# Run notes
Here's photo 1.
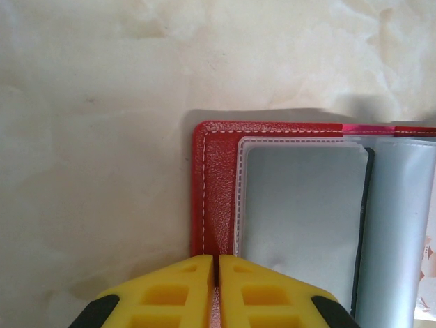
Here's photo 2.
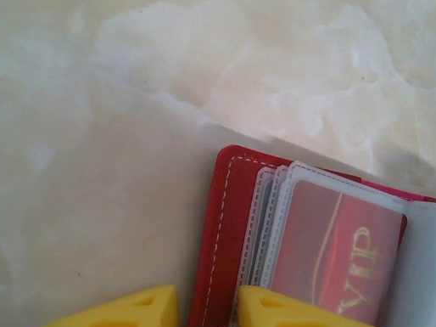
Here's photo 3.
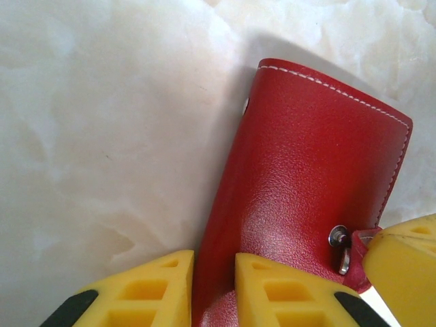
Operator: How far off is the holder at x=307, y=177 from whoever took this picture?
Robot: 0.090 metres
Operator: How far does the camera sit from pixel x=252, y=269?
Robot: 0.075 metres
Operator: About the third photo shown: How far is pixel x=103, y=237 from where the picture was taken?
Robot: 0.079 metres
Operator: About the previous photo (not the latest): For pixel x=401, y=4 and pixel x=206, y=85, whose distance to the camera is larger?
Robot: pixel x=401, y=4
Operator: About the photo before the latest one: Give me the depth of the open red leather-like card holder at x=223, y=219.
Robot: 0.092 metres
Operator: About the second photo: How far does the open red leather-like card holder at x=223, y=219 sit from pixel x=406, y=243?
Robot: 0.076 metres
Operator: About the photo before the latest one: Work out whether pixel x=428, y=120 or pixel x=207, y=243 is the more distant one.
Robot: pixel x=428, y=120
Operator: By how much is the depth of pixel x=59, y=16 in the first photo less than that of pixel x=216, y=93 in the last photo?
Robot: 0.021 metres
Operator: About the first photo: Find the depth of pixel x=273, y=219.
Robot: 0.099 metres
